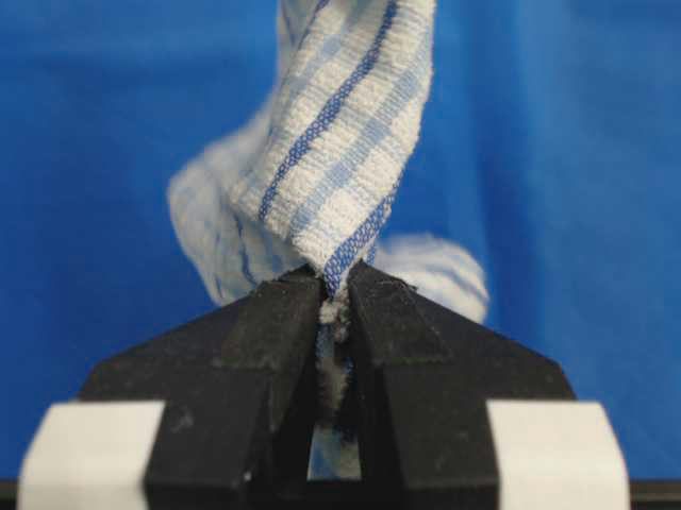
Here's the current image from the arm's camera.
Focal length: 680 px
Distance from camera to point [39, 247] minus distance to point [212, 470]: what is it?
about 29.1 centimetres
What's the camera depth reading for point [381, 369]?
about 9.2 centimetres
Find the real distance, not the image one, between point [212, 470] and point [39, 247].
about 32.5 centimetres
does the camera sit more than 80 centimetres from point [520, 175]
no
Could you check if point [631, 84] is closer to the camera than 30 centimetres?
no
How much is the distance from point [381, 369] to point [650, 417]?
about 29.4 centimetres
How far is point [650, 417] from where the picture was taken?
about 33.5 centimetres
Distance of point [590, 15] relative to point [520, 175]?
about 10.6 centimetres
